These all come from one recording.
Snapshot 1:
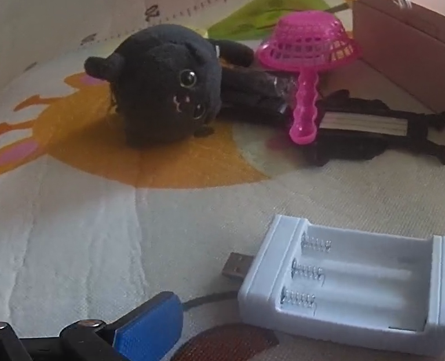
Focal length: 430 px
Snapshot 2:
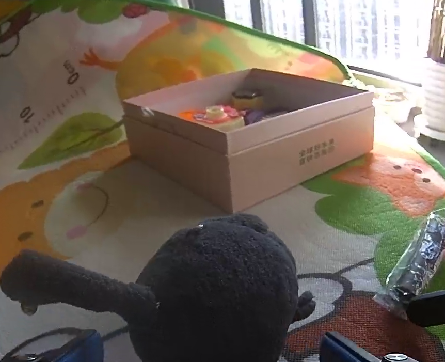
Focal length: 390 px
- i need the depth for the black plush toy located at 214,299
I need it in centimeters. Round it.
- 13 centimeters
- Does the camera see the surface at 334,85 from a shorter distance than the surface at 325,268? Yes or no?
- no
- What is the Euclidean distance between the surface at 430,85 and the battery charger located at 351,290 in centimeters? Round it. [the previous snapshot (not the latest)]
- 18 centimeters
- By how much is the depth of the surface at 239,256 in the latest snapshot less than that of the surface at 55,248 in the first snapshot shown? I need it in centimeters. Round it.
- 7 centimeters
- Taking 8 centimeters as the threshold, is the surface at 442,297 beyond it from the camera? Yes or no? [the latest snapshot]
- yes
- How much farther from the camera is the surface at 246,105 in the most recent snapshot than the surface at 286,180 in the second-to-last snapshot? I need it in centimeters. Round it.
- 25 centimeters
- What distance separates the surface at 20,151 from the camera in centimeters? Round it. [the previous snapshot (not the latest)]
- 29 centimeters
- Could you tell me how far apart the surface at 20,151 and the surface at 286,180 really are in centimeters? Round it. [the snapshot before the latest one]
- 19 centimeters
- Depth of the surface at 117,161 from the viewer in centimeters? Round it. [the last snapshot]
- 44 centimeters
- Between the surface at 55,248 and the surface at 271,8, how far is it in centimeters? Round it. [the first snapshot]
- 40 centimeters
